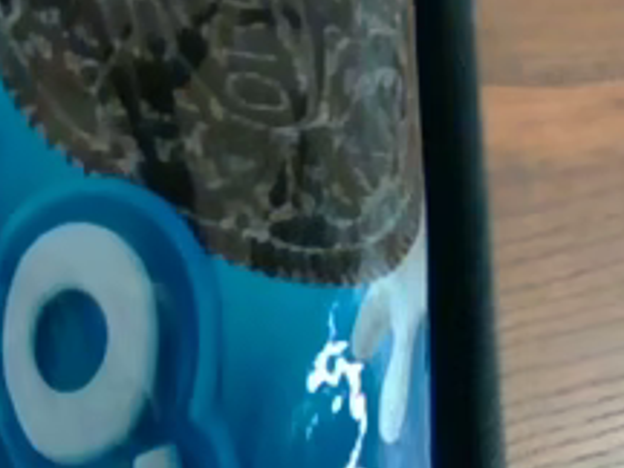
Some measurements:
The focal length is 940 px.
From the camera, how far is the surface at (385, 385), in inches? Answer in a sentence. The depth is 2.9 inches.
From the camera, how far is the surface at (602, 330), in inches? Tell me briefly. About 8.2 inches.
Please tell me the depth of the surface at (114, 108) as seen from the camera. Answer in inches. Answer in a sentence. I'd say 2.7 inches.
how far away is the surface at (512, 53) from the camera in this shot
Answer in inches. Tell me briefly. Approximately 7.7 inches.
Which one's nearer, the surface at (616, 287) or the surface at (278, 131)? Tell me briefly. Closer: the surface at (278, 131)
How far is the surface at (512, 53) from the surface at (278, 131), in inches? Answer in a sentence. I get 5.3 inches.
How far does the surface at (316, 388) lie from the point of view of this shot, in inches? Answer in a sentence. I'd estimate 2.8 inches.
